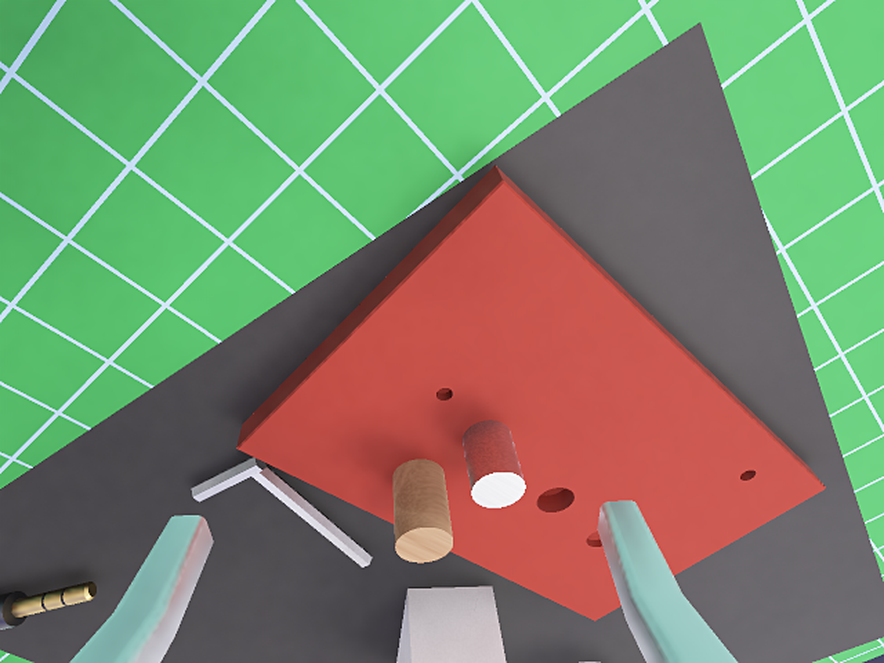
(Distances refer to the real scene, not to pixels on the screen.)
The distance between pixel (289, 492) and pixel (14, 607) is 4.5 inches.
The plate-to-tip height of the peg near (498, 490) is 0.8 inches.
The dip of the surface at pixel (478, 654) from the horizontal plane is 90°.
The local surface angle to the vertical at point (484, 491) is 90°.
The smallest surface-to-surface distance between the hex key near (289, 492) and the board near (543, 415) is 0.3 inches.
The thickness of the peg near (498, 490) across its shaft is 0.6 inches.
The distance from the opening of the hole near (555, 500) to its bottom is 0.3 inches.
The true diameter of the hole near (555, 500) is 0.5 inches.
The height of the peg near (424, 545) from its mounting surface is 1.0 inches.
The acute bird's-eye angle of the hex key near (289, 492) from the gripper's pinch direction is 63°.
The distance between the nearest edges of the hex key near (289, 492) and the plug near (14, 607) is 2.5 inches.
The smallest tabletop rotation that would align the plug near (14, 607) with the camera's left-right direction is 14°.
